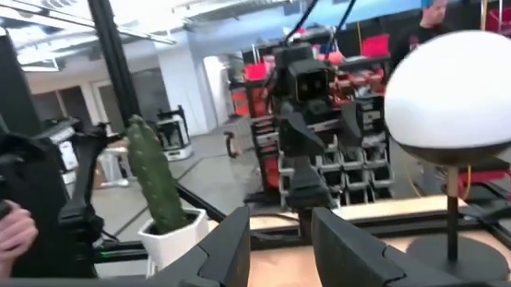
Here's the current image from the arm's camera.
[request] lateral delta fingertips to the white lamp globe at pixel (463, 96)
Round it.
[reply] Just about 11 inches to the right.
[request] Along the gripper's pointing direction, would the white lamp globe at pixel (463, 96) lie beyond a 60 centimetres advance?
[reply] No
